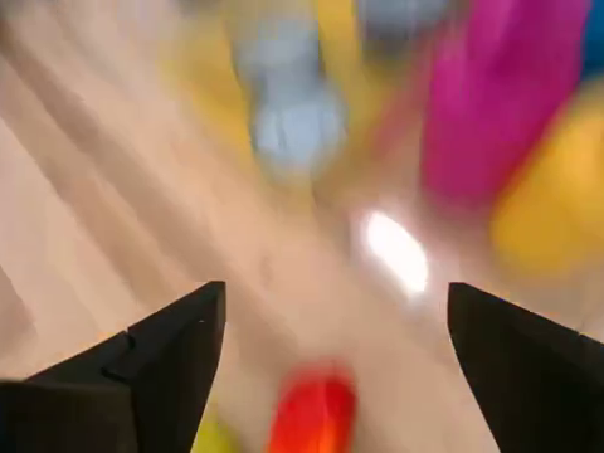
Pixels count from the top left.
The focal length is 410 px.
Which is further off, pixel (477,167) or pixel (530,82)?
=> Pixel (477,167).
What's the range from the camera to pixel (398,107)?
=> 38.1 cm.
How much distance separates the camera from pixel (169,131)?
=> 42.3 cm.
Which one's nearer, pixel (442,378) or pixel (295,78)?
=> Pixel (442,378).
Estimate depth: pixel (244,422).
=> 32.0 cm.
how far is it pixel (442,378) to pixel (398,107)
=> 23.7 cm.
